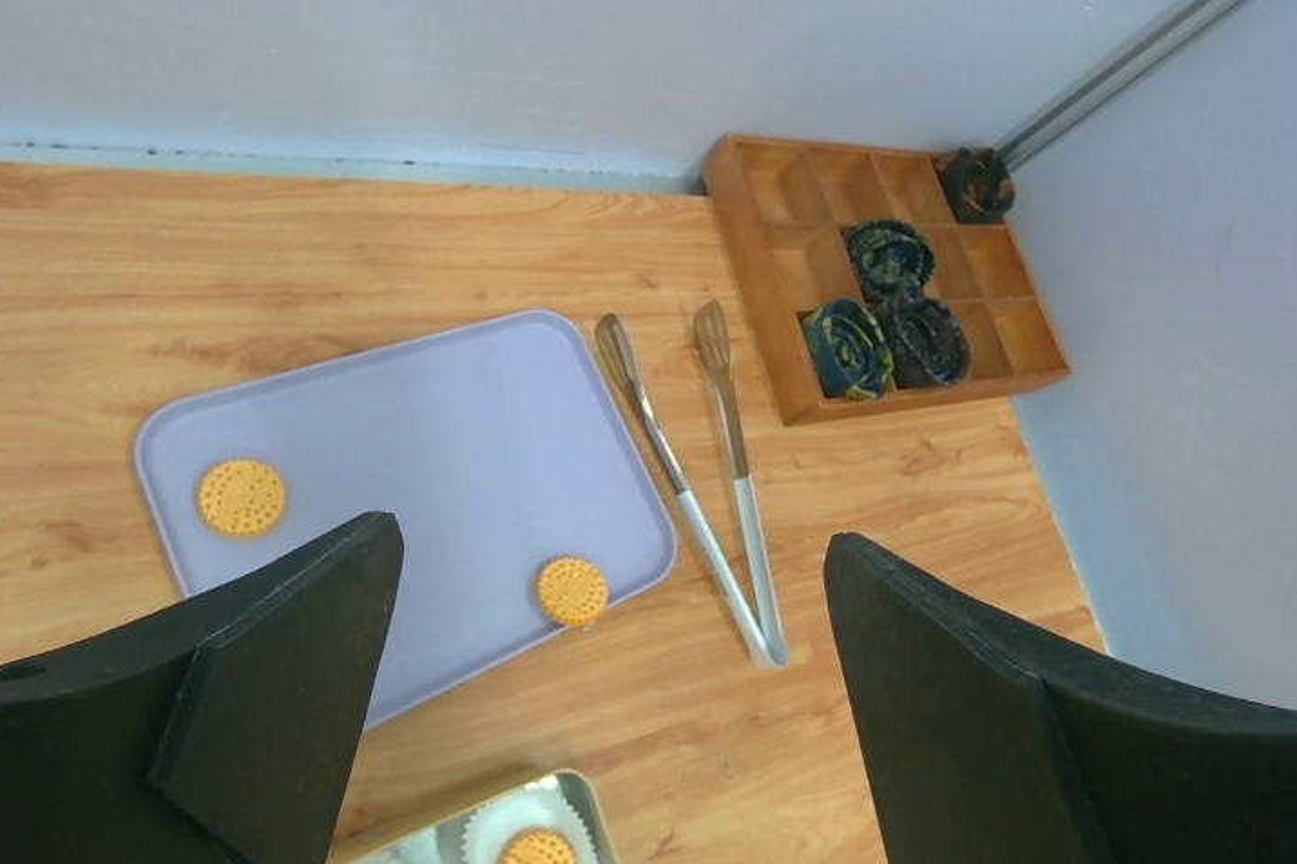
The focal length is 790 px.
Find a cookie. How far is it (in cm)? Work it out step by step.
Location: (240, 497)
Endpoints: (241, 459), (241, 537)
Span in the image = 537 - 459 = 78 px
Real span ≈ 4.6 cm
Distance = focal length × real span / span in the image = 790 × 4.6 / 78 = 46.6 cm
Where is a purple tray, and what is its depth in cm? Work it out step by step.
Location: (453, 430)
Endpoints: (331, 361), (483, 670)
Span in the image = √((483 - 331)² + (670 - 361)²) = 344 px
Real span ≈ 22.3 cm
Distance = focal length × real span / span in the image = 790 × 22.3 / 344 = 51.2 cm
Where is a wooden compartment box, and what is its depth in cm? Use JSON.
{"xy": [794, 191], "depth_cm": 74.6}
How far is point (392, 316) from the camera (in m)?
0.549
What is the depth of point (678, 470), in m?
0.579
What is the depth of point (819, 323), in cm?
64.0
